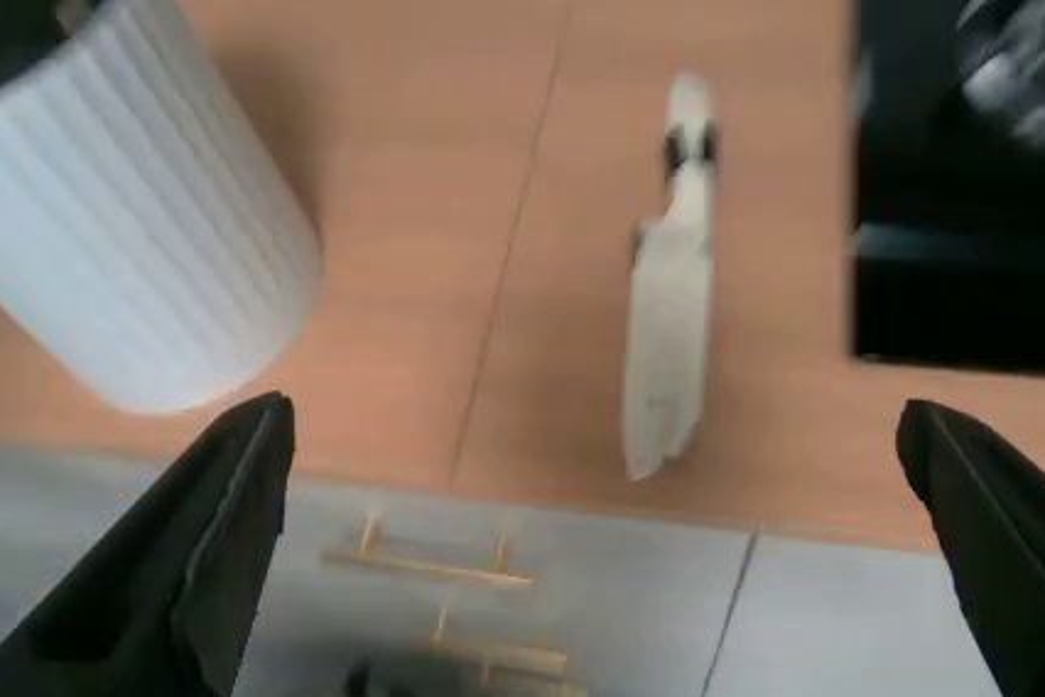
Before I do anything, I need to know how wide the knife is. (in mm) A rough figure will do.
About 45 mm.
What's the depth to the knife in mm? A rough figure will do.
About 423 mm.
